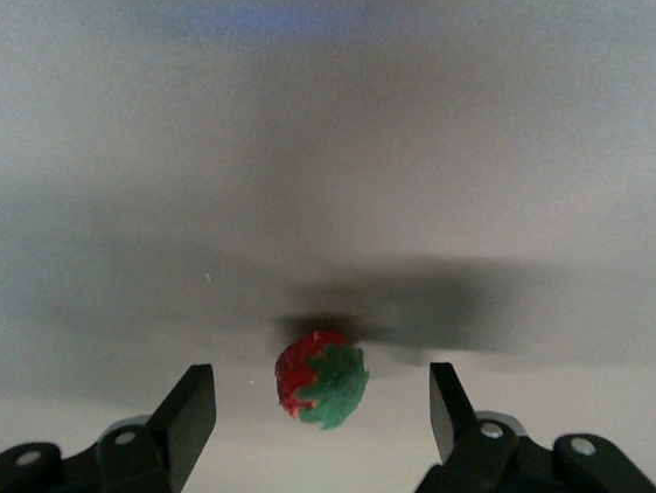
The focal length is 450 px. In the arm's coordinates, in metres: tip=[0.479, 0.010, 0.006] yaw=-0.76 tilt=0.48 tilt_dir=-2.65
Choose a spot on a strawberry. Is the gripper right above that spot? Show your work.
Strawberry: pixel (321, 375)
Spot straight below the gripper: (322, 379)
Gap right in the picture ~ 0.002 m
Gap up in the picture ~ 0.014 m
Picture right, in the arm's axes = (cos(yaw), sin(yaw)) = (cos(-0.76), sin(-0.76)) = (0.725, -0.689)
Picture up, in the arm's axes = (-sin(yaw), cos(yaw)) = (0.689, 0.725)
Move = gap right * picture right + gap up * picture up = 0.002 * (0.725, -0.689) + 0.014 * (0.689, 0.725) = (0.011, 0.009) m
New position = tip + move = (0.479, 0.010) + (0.011, 0.009) = (0.490, 0.019) m
Length of the move = sqrt(0.011**2 + 0.009**2) = 0.014 m
Lined up (within 0.02 m)? 0.014 < 0.02, so yes
